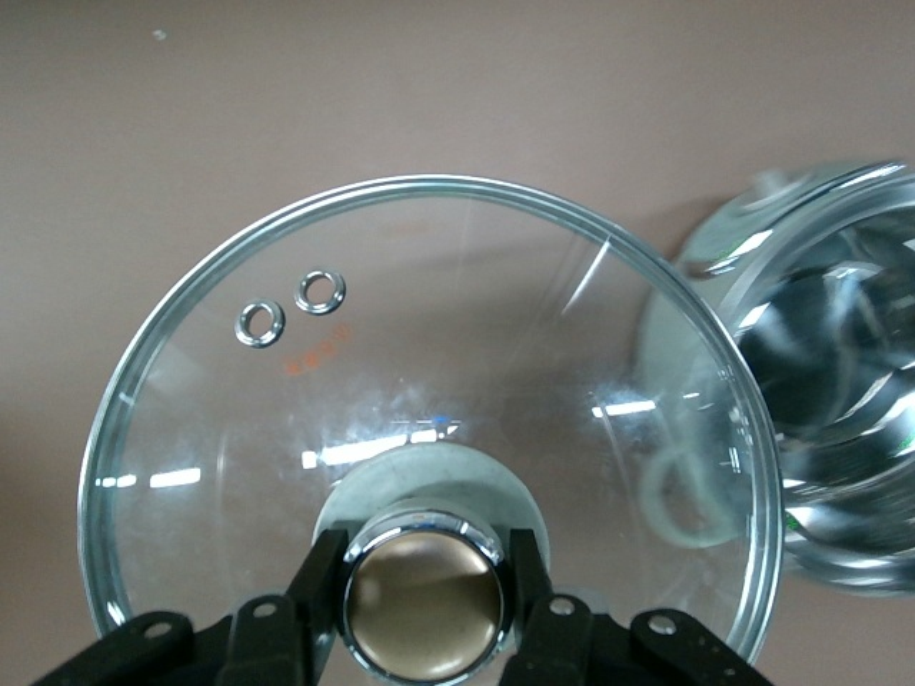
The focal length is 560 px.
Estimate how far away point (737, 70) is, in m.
0.385
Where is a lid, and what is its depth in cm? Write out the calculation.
Location: (195, 489)
Edges: (104, 397), (768, 423)
Size in pixels = sqrt((768 - 104)^2 + (423 - 397)^2) = 665 px
True size: about 23.4 cm
Distance = focal length * true size / size in pixels = 560 * 23.4 / 665 = 19.7 cm
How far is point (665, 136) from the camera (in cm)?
39.7
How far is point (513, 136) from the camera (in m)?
0.403
